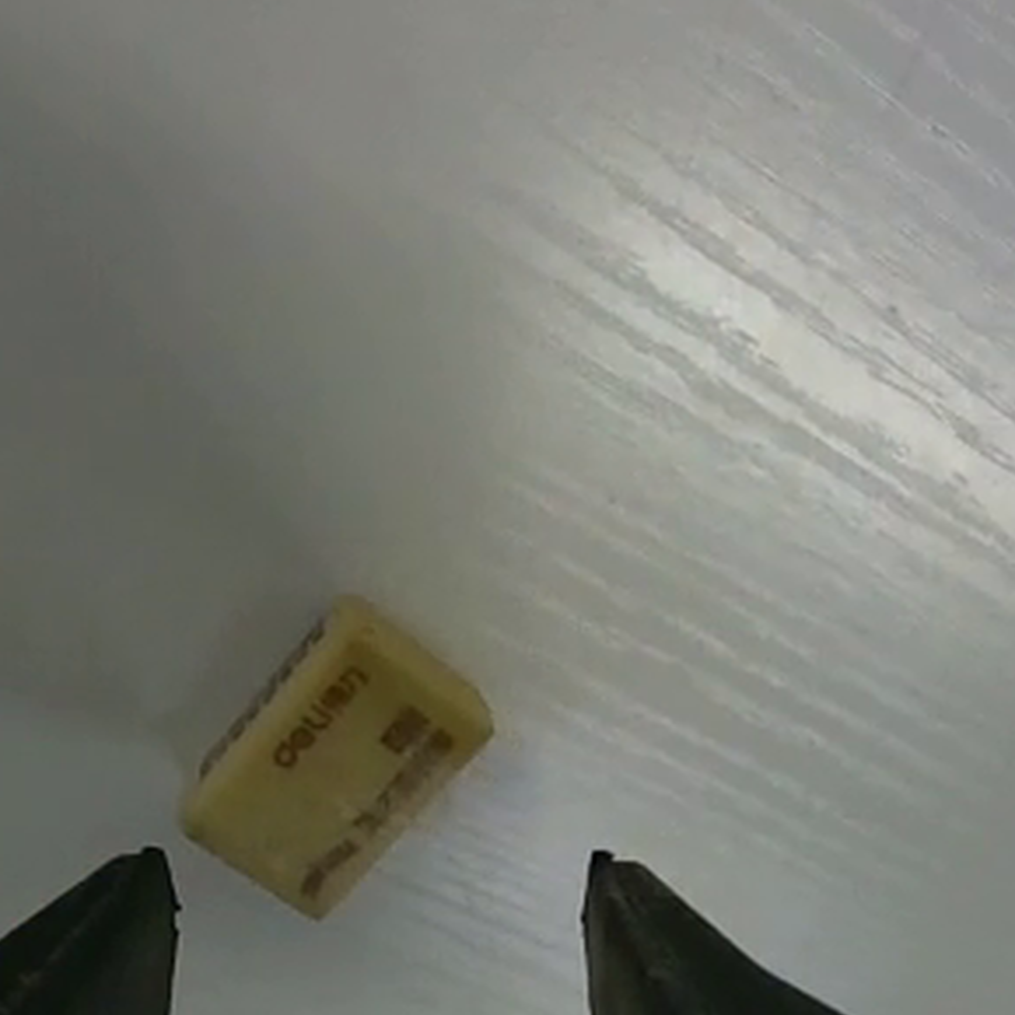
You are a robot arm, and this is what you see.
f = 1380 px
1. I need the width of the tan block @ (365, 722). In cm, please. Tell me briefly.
The physical width of the tan block @ (365, 722) comes out to 2.3 cm.
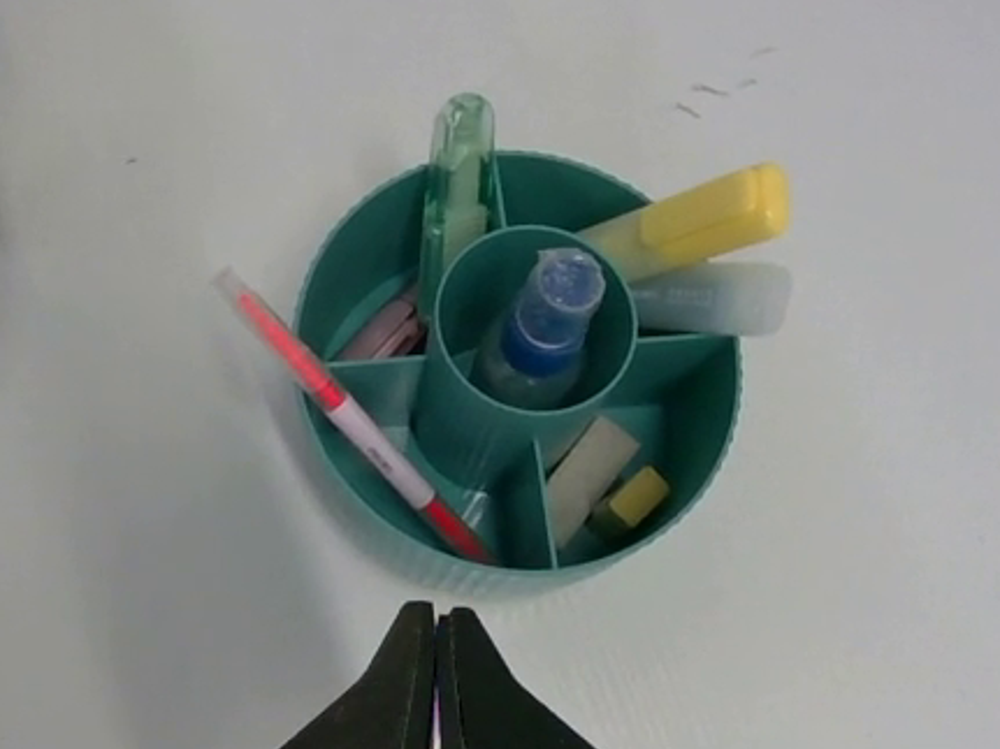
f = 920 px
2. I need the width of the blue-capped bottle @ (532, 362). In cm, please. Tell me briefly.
The physical width of the blue-capped bottle @ (532, 362) comes out to 2.2 cm.
